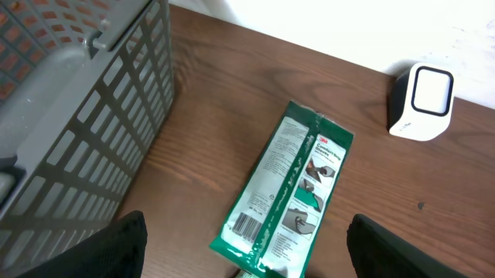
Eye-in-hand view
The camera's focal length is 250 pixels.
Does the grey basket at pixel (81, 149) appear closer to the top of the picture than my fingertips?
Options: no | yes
yes
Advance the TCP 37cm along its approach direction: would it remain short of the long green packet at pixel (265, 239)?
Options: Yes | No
No
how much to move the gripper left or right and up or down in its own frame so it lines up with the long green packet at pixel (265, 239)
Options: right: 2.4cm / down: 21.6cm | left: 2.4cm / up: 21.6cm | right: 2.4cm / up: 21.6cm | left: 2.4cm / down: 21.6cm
right: 2.4cm / down: 21.6cm
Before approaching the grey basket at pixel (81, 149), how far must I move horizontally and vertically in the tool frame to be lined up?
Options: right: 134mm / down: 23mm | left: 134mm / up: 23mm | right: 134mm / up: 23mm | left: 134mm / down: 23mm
left: 134mm / down: 23mm
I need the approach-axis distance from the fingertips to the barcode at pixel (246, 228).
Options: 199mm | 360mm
199mm
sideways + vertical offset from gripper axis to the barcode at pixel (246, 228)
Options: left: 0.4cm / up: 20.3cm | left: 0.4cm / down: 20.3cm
left: 0.4cm / down: 20.3cm
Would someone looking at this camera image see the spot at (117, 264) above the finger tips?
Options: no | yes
no
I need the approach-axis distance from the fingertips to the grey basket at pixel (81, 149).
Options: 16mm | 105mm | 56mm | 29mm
105mm
